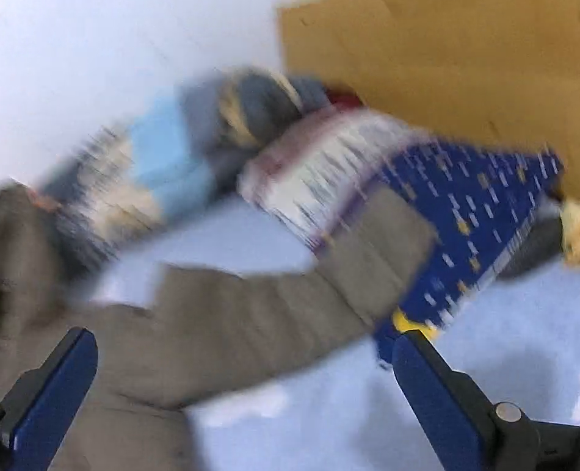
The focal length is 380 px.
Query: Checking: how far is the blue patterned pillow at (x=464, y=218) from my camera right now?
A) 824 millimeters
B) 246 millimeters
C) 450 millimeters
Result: C)
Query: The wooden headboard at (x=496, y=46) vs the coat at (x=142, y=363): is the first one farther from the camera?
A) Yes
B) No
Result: A)
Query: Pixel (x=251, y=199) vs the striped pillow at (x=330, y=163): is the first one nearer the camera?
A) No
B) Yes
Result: A)
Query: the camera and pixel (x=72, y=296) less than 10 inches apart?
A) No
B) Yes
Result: A)
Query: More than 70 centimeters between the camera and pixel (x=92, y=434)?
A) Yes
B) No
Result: B)
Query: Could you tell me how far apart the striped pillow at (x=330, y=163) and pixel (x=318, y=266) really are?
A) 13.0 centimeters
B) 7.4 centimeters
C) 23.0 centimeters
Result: C)
